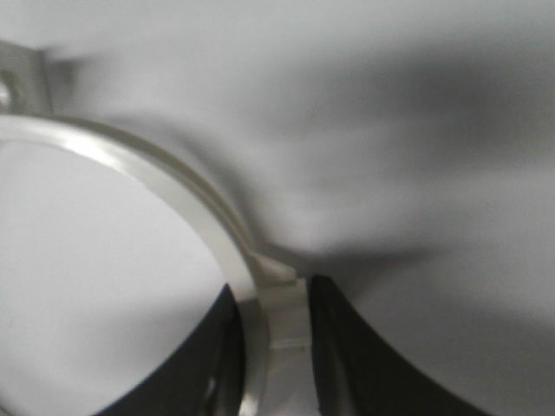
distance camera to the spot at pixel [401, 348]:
122 millimeters
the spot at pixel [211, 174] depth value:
122 millimeters
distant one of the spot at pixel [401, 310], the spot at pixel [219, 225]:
the spot at pixel [401, 310]
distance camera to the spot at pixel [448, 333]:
119 millimeters
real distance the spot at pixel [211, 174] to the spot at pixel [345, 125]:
40 millimeters
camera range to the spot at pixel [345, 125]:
115 millimeters
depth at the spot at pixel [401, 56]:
111 millimeters
